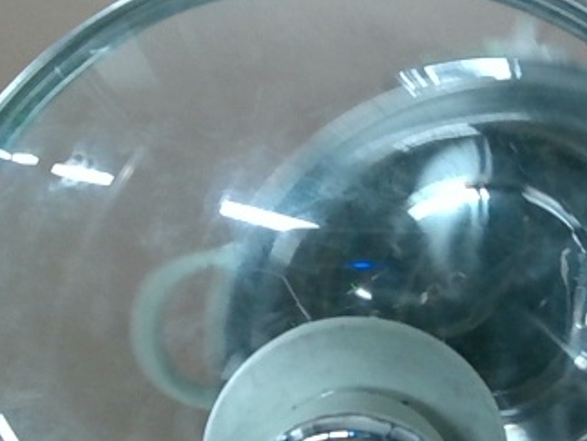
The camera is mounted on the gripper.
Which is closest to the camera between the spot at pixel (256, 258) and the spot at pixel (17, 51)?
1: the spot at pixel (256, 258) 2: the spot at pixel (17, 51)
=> 1: the spot at pixel (256, 258)
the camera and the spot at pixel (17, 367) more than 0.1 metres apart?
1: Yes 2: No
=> 1: Yes
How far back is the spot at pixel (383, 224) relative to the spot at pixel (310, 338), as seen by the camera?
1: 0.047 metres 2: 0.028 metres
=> 2: 0.028 metres
